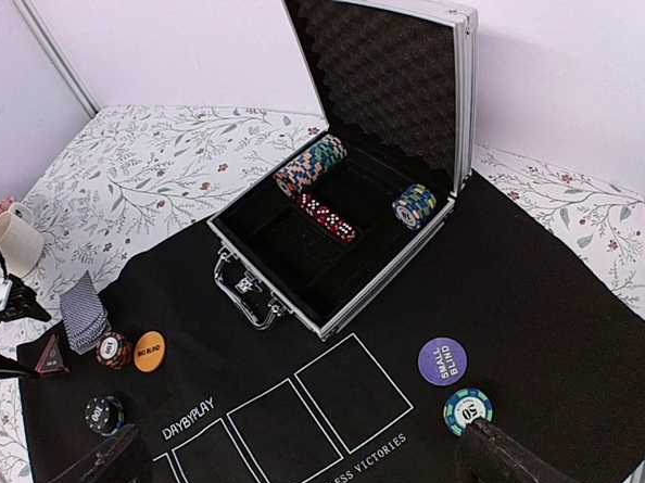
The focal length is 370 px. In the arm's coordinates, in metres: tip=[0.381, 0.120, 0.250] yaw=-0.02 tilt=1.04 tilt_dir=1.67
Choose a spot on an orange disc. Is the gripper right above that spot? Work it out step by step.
Orange disc: pixel (149, 357)
Where the gripper would land: (362, 464)
Error right in the image ≈ -0.226 m
Error up in the image ≈ 0.114 m
Image right, in the arm's axes = (cos(yaw), sin(yaw)) = (cos(-0.02), sin(-0.02)) = (1.000, -0.020)
Image up, in the arm's axes = (-sin(yaw), cos(yaw)) = (0.020, 1.000)
Move = error right · image right + error up · image up = -0.226 · (1.000, -0.020) + 0.114 · (0.020, 1.000) = (-0.224, 0.119) m
Target = tip + move = (0.381, 0.120) + (-0.224, 0.119) = (0.157, 0.239) m
Distance to move = √((-0.224)² + 0.119²) = 0.254 m
Lined up (within 0.02 m)? 0.254 ≥ 0.02, so no
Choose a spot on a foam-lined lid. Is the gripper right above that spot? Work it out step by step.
Foam-lined lid: pixel (382, 67)
Where the gripper would land: (362, 464)
Error right in the image ≈ 0.069 m
Error up in the image ≈ 0.312 m
Image right, in the arm's axes = (cos(yaw), sin(yaw)) = (cos(-0.02), sin(-0.02)) = (1.000, -0.020)
Image up, in the arm's axes = (-sin(yaw), cos(yaw)) = (0.020, 1.000)
Move = error right · image right + error up · image up = 0.069 · (1.000, -0.020) + 0.312 · (0.020, 1.000) = (0.075, 0.311) m
Target = tip + move = (0.381, 0.120) + (0.075, 0.311) = (0.456, 0.431) m
Distance to move = √(0.075² + 0.311²) = 0.320 m
Lined up (within 0.02 m)? 0.320 ≥ 0.02, so no
